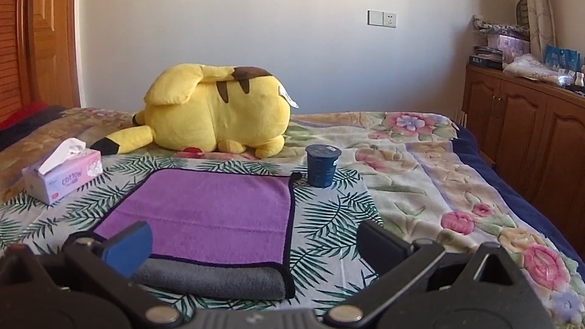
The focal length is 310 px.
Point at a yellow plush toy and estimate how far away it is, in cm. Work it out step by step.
Position in the image: (208, 108)
Opposite edges: (194, 147), (196, 64)
Span in pixels = sqrt((196 - 194)**2 + (147 - 64)**2) = 83 px
Physical span ~ 21.7 cm
Depth = focal length * physical span / span in pixels = 310 * 21.7 / 83 = 81.0 cm
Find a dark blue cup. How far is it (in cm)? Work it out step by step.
Position in the image: (322, 157)
Opposite edges: (317, 187), (324, 144)
Span in pixels = sqrt((324 - 317)**2 + (187 - 144)**2) = 44 px
Physical span ~ 8.2 cm
Depth = focal length * physical span / span in pixels = 310 * 8.2 / 44 = 57.8 cm
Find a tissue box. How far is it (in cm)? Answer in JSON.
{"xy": [68, 176], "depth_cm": 51.0}
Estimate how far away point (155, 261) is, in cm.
35.5
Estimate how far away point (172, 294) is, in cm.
31.9
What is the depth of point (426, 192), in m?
0.581
